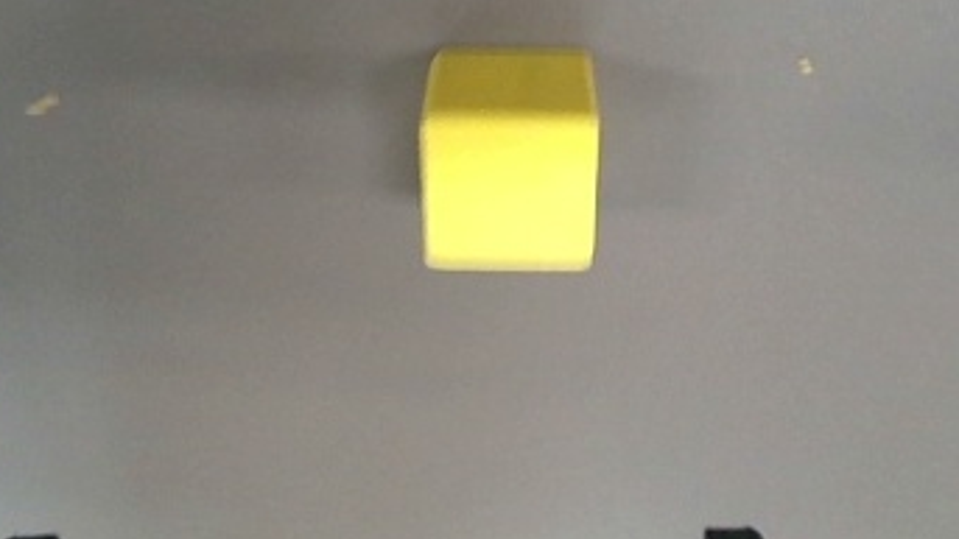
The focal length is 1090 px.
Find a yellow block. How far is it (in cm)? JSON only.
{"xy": [510, 127], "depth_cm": 30.0}
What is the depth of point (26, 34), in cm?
35.4
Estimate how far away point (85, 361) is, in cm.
42.1
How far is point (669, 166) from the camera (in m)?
0.362
